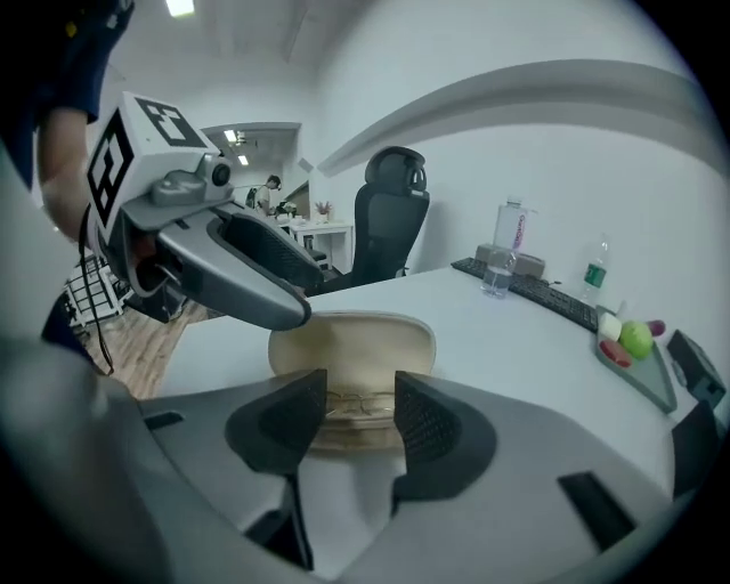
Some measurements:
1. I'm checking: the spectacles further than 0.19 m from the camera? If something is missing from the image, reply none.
no
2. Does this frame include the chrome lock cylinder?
no
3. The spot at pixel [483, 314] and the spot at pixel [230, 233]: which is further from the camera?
the spot at pixel [483, 314]
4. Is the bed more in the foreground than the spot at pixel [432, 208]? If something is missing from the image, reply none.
none
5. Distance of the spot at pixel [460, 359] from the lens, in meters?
0.203 m
